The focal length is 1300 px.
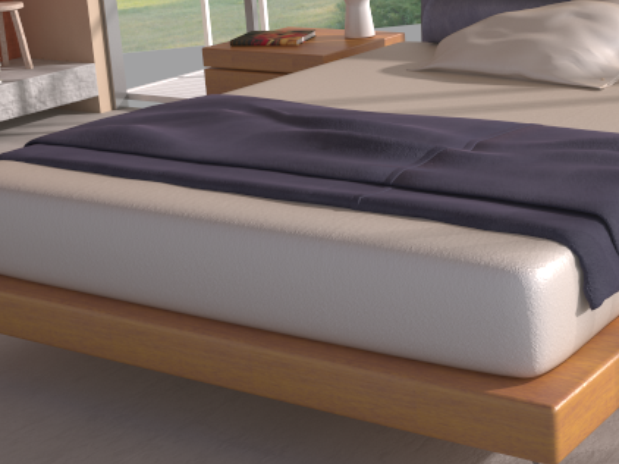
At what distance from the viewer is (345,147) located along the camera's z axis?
3.34m

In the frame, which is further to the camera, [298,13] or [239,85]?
[298,13]

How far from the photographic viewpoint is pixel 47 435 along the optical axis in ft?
10.9

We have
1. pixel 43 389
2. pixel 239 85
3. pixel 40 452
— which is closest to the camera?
pixel 40 452

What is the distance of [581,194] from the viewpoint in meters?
2.83

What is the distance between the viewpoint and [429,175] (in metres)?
3.06

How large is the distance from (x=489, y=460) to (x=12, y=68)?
15.5 feet

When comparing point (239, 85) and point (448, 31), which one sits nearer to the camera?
point (448, 31)

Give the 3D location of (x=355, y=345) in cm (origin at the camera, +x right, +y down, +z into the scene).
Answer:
(10, 24, 284)

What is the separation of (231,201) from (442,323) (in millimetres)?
695

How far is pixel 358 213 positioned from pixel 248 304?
321mm

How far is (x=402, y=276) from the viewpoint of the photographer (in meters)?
2.69

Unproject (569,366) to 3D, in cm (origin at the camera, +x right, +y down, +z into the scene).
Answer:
(54, 28, 267)

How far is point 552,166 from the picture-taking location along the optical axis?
3057 millimetres

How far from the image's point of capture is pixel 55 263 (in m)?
3.36

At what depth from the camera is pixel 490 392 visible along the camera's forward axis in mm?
2589

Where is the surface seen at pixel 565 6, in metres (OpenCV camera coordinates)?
(0.87, -0.77, 4.36)

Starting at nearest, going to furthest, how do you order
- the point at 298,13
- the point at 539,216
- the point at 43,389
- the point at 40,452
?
the point at 539,216 < the point at 40,452 < the point at 43,389 < the point at 298,13

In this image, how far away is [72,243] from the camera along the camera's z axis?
10.8 ft

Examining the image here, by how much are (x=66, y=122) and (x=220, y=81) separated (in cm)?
179

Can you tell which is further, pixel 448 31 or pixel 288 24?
pixel 288 24

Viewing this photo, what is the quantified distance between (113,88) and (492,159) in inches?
168

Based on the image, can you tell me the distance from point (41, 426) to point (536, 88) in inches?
71.4
